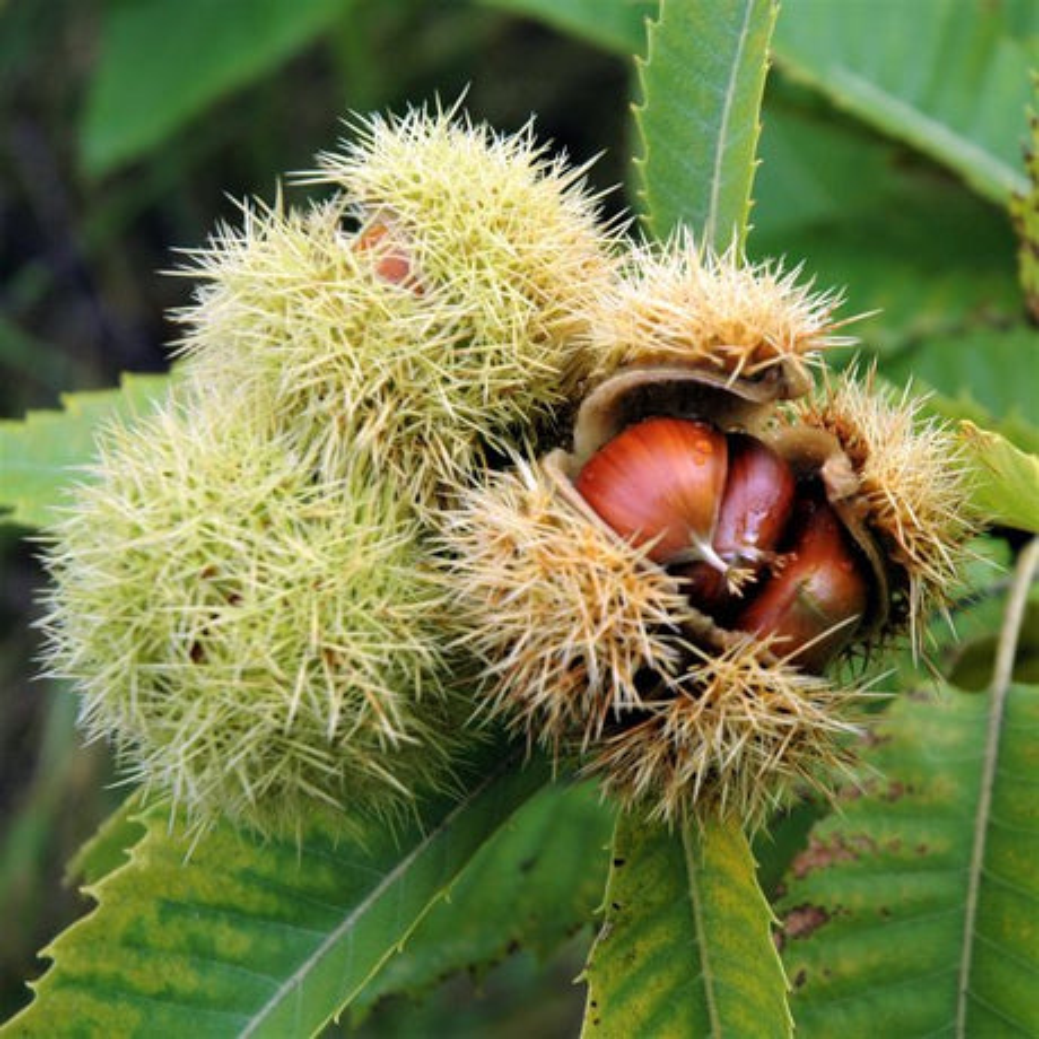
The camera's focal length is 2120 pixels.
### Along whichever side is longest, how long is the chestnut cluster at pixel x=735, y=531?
4.3 centimetres

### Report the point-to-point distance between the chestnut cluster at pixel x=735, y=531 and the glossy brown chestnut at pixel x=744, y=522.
0.2 centimetres

